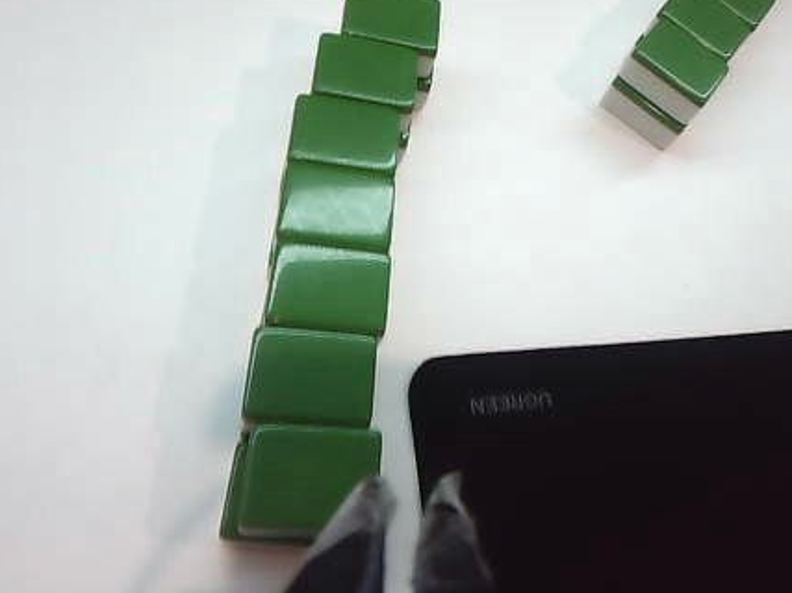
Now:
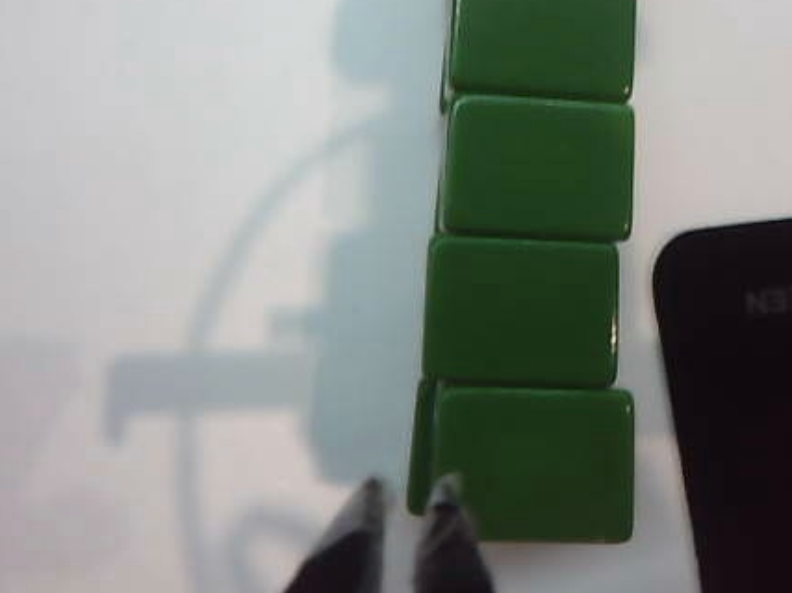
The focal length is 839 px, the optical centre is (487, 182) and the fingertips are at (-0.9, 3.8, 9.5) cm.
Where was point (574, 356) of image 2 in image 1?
[345, 405]
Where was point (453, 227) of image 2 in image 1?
[272, 323]
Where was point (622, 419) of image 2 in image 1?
[374, 447]
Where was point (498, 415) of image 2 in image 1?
[292, 443]
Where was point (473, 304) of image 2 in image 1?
[281, 372]
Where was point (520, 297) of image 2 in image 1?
[312, 368]
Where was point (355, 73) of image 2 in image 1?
[211, 245]
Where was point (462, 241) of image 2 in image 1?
[277, 332]
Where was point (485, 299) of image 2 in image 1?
[289, 369]
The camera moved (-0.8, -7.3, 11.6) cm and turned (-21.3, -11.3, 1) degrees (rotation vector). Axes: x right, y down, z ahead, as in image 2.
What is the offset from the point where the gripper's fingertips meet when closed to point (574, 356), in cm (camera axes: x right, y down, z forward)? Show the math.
In image 1: (345, 405)
Lens distortion: small
With the camera's turn undone = (345, 405) rotated by (21.3, 11.3, -1) degrees = (516, 87)
Parallax in y = 87 - 356 = -269 px
Pixels from centre = 87 - 182 = -95 px
Depth = (focal length * move down - pixels from centre * move ahead) / parallax = (839 * (-7.3) - (-95) * 11.6) / (-269) = (-6124.7 - (-1102)) / (-269) = -5022.7 / (-269) = 18.7 cm
Right of the camera = (x - centre x) * depth / focal length = (574 - 487) * 18.7 / 839 = 1.9 cm
Down from the camera = (y - centre y) * depth / focal length = (356 - 182) * 18.7 / 839 = 3.9 cm
From the fingertips = (right, down, depth) - fingertips = (1.9, 3.9, 18.7) - (-0.9, 3.8, 9.5) = (2.8, 0.1, 9.2) cm
Is that point where the fingertips would close? no
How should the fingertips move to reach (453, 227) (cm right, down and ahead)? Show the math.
In image 1: (272, 323)
Lens distortion: small
With the camera's turn undone = (272, 323) rotated by (21.3, 11.3, -1) degrees = (443, 9)
Parallax in y = 9 - 227 = -218 px
Pixels from centre = 9 - 182 = -173 px
Depth = (focal length * move down - pixels from centre * move ahead) / parallax = (839 * (-7.3) - (-173) * 11.6) / (-218) = (-6124.7 - (-2006.8)) / (-218) = -4117.9 / (-218) = 18.9 cm
Right of the camera = (x - centre x) * depth / focal length = (453 - 487) * 18.9 / 839 = -0.8 cm
Down from the camera = (y - centre y) * depth / focal length = (227 - 182) * 18.9 / 839 = 1.0 cm
From the fingertips = (right, down, depth) - fingertips = (-0.8, 1.0, 18.9) - (-0.9, 3.8, 9.5) = (0.1, -2.8, 9.4) cm
Is that point where the fingertips would close? no
